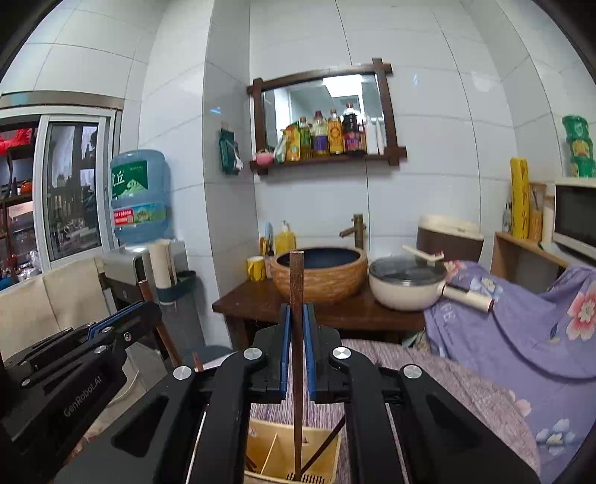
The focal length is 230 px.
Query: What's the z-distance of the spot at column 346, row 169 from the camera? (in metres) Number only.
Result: 1.034
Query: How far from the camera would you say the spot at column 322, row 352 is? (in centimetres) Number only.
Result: 8.2
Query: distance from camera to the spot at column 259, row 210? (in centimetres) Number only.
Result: 122.4
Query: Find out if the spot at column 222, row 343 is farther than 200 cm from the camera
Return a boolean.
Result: false
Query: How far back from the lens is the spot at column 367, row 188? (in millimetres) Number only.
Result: 1026
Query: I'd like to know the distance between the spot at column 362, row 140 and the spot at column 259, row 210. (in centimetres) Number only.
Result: 64.9
